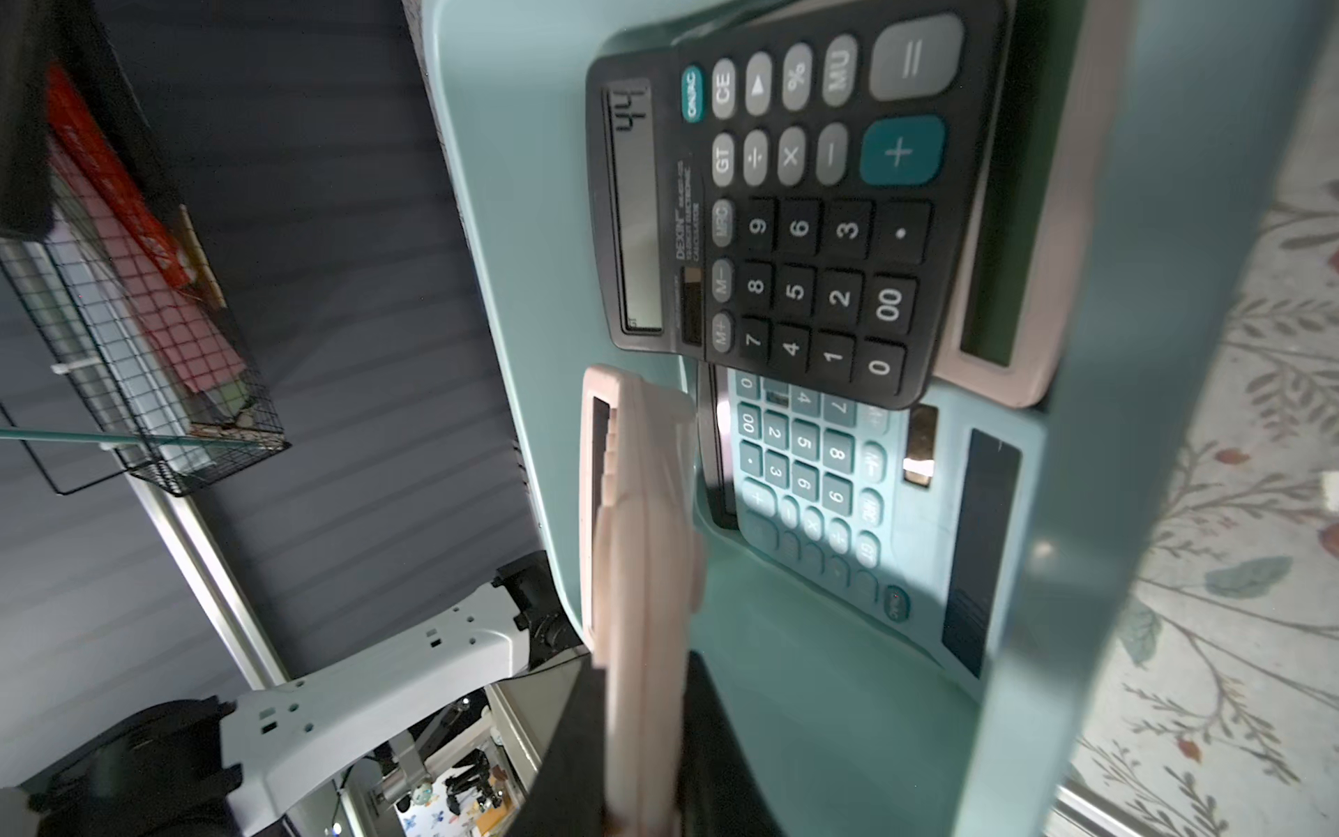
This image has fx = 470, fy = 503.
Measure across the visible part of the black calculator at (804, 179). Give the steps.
Real span ≈ 14.9 cm
Edge pixels: (587, 142), (971, 209)
Span in the image = √((971 - 587)² + (209 - 142)²) = 390 px
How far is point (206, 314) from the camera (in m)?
0.385
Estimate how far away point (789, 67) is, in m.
0.153
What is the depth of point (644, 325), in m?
0.233
